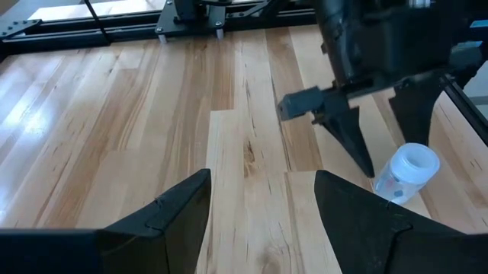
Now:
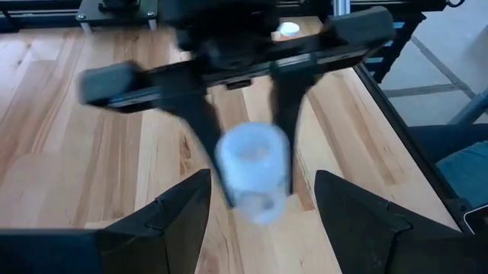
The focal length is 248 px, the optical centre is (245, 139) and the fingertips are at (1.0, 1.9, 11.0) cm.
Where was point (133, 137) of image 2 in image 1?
[200, 139]
